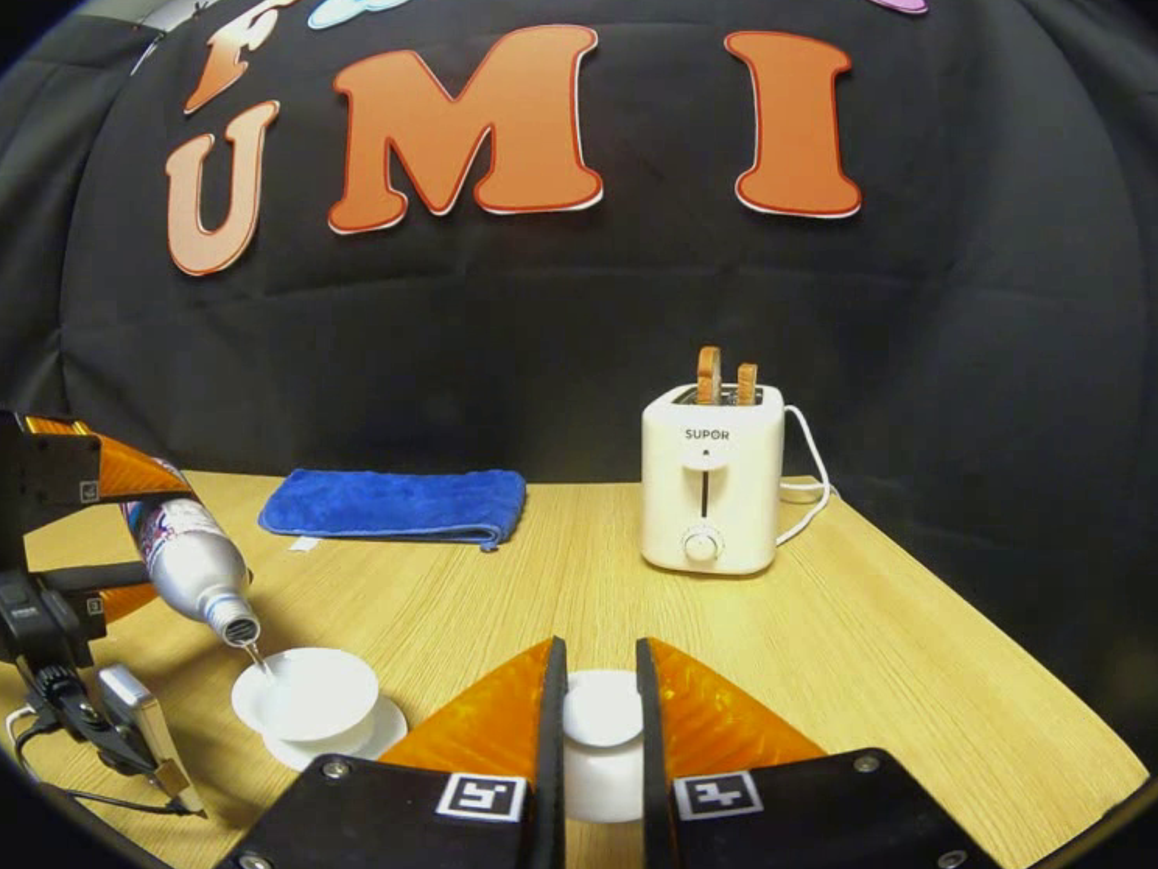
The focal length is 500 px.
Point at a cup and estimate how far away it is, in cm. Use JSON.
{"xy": [310, 693], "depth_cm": 18.2}
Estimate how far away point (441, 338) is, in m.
0.619
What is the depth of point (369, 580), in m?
0.420
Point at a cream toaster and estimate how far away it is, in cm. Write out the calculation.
Location: (712, 478)
Edges: (641, 453), (781, 469)
Size in the image = √((781 − 641)² + (469 − 453)²) = 141 px
True size ≈ 12.0 cm
Depth = focal length × true size ÷ size in the image = 500 × 12.0 ÷ 141 = 42.6 cm
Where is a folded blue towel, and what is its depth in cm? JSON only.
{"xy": [391, 506], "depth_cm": 57.0}
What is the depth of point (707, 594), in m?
0.389
